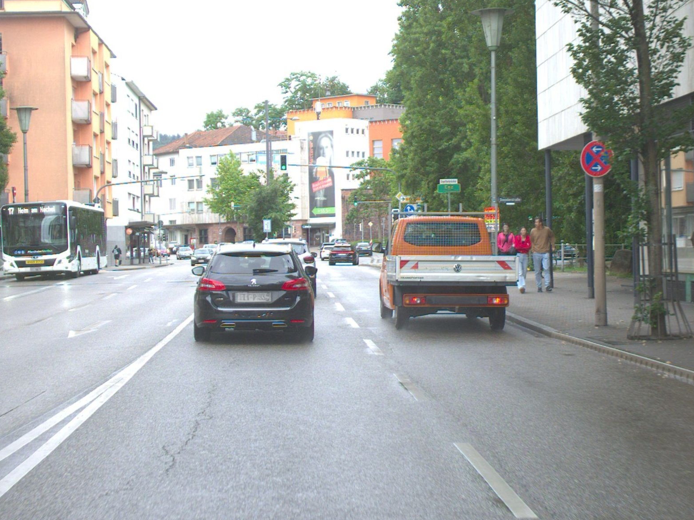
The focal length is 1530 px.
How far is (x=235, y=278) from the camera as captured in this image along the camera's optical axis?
21.4m

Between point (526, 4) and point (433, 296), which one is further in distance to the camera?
point (526, 4)

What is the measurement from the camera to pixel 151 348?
21763mm

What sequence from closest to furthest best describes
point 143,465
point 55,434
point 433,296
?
1. point 143,465
2. point 55,434
3. point 433,296

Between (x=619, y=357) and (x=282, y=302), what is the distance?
468 cm

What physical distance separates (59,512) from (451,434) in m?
4.27

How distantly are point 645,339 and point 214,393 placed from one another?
27.2 feet

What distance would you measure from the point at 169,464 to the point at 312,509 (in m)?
2.11

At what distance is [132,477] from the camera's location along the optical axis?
10.00 meters

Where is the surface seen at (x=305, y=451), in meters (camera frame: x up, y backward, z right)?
(-1.42, -11.38, -0.31)

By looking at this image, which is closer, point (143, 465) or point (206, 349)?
point (143, 465)

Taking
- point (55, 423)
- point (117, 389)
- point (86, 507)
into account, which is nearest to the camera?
point (86, 507)

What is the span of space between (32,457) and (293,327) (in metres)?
10.6

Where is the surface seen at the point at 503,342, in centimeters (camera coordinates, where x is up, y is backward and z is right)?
(-126, -2343, 239)

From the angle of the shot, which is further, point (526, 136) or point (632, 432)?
point (526, 136)

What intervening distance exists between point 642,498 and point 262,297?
40.8 feet

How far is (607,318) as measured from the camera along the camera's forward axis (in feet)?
90.1

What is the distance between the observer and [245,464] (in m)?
10.7

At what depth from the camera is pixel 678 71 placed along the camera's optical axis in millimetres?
21983

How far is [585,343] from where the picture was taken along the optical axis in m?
22.6

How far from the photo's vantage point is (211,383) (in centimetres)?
1631

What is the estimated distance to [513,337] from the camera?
24688 millimetres

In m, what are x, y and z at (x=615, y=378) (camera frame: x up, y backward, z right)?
(-1.34, -17.35, 3.05)
